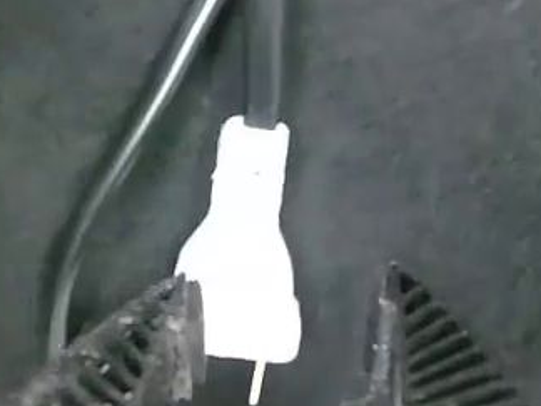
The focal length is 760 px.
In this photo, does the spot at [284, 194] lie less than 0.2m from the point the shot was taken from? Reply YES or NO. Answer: YES
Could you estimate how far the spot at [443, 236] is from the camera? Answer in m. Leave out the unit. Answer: 0.131
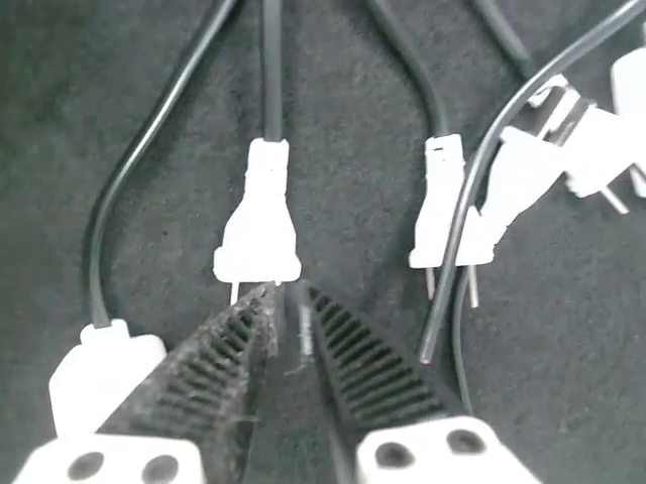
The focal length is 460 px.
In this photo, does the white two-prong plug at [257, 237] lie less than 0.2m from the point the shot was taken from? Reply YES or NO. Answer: YES
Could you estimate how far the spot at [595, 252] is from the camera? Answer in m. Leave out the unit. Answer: 0.169
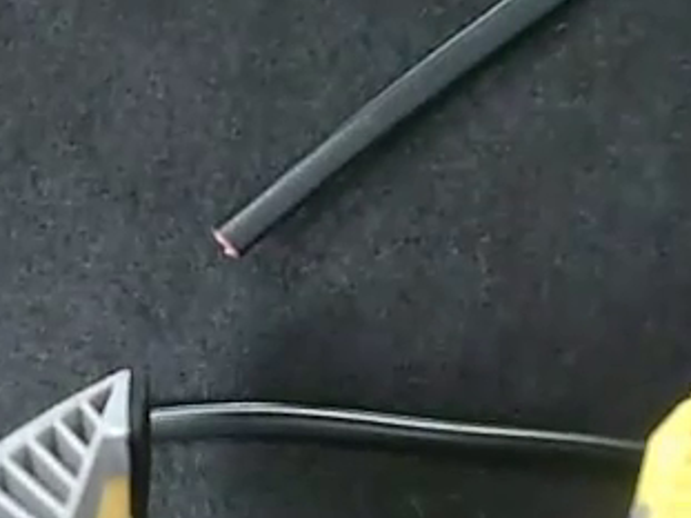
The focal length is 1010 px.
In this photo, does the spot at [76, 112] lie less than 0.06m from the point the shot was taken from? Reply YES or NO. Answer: NO
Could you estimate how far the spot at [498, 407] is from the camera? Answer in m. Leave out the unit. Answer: 0.135
